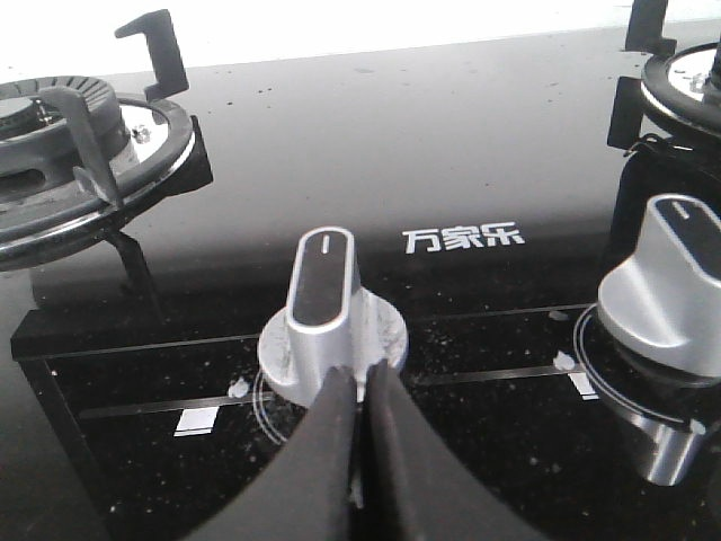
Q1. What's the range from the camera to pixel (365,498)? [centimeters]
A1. Approximately 8.3 centimeters.

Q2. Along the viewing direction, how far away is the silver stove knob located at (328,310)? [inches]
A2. Roughly 5.5 inches.

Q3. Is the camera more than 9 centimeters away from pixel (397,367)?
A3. Yes

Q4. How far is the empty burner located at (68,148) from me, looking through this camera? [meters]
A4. The camera is 0.293 meters from the empty burner located at (68,148).

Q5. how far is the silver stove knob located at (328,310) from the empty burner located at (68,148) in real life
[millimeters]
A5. About 222 millimeters, straight-line.

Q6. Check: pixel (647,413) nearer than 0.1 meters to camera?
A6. No

